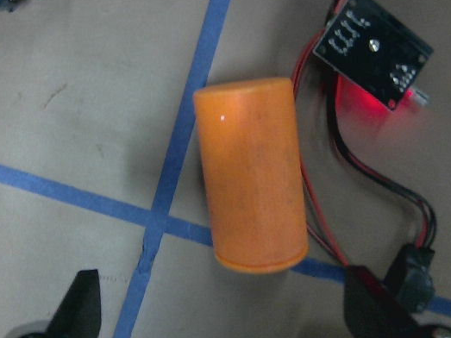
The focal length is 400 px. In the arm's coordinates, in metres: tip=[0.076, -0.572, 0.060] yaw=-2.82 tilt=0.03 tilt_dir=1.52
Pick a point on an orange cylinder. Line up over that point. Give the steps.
Orange cylinder: at (246, 118)
Where the gripper would land: (215, 246)
Error right in the picture ~ 0.013 m
Error up in the picture ~ 0.062 m
Picture right, in the arm's axes = (cos(yaw), sin(yaw)) = (cos(-2.82), sin(-2.82)) = (-0.949, -0.316)
Picture up, in the arm's axes = (-sin(yaw), cos(yaw)) = (0.316, -0.949)
Move = error right * picture right + error up * picture up = 0.013 * (-0.949, -0.316) + 0.062 * (0.316, -0.949) = (0.007, -0.063) m
Target = tip + move = (0.076, -0.572) + (0.007, -0.063) = (0.083, -0.635) m
Length of the move = sqrt(0.007**2 + (-0.063)**2) = 0.063 m
Lined up before moving (within 0.02 m)? 0.063 >= 0.02, so no
